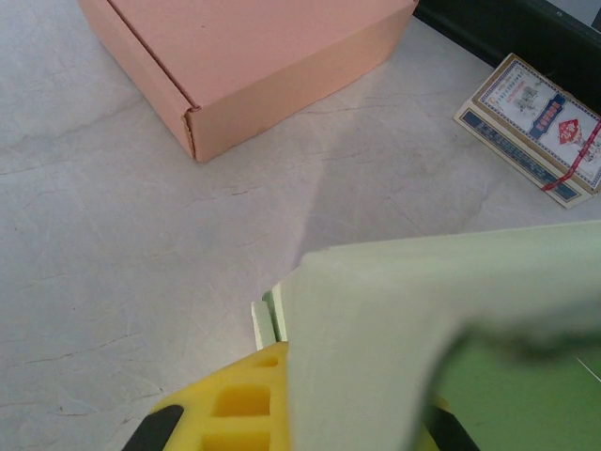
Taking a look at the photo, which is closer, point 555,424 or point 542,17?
point 555,424

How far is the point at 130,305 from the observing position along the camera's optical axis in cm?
16.1

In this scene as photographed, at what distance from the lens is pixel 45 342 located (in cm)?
15.0

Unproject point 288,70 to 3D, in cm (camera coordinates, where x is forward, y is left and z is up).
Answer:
(17.5, 0.3, 7.4)

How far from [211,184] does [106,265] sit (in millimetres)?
62

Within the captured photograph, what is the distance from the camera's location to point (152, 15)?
16.8 cm

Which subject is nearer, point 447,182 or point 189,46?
point 189,46

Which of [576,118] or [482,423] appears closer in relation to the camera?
[482,423]

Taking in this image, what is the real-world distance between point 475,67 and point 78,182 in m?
0.257

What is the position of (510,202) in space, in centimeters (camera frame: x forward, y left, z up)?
(21.5, -12.7, 1.4)

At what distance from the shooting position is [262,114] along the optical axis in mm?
190

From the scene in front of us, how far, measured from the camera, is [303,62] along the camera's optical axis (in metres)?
0.177

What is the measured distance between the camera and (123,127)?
0.628ft

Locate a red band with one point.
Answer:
(569, 173)

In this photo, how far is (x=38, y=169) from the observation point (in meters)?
0.176

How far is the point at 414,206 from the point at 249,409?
6.24 inches

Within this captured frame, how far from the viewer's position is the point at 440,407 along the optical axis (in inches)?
2.45

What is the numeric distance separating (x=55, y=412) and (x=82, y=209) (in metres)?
0.086
